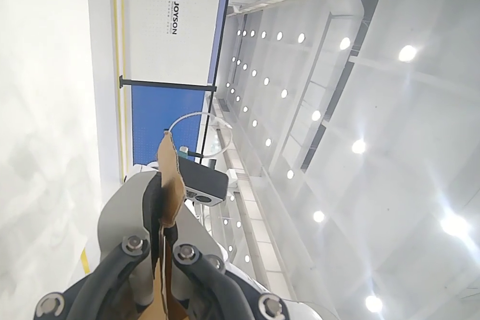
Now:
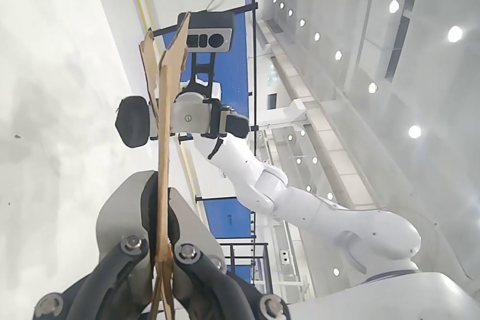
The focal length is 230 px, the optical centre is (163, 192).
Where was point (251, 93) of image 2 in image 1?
[198, 154]
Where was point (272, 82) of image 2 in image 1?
[214, 149]
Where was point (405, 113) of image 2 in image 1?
[312, 200]
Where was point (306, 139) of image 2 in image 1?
[234, 204]
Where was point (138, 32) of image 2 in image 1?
[111, 77]
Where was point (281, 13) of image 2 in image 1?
[231, 96]
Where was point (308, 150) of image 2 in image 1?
[234, 214]
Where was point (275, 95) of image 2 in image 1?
[215, 161]
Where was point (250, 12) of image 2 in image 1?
[209, 92]
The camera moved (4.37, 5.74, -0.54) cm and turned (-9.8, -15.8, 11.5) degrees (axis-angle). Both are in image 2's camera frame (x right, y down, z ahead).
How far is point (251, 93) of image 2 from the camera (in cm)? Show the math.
Match in image 1: (198, 154)
Lens distortion: small
Without the rotation = (198, 154) rotated by (9.8, 15.8, -11.5) degrees = (257, 93)
Disparity in x = 257 - 251 = 6 px, too small to triangulate
Depth by eye ≈ 297.9 cm
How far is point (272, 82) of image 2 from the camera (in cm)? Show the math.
Match in image 1: (214, 149)
Lens distortion: small
Without the rotation = (214, 149) rotated by (9.8, 15.8, -11.5) degrees = (276, 81)
Disparity in x = 276 - 272 = 4 px, too small to triangulate
Depth by eye ≈ 622.1 cm
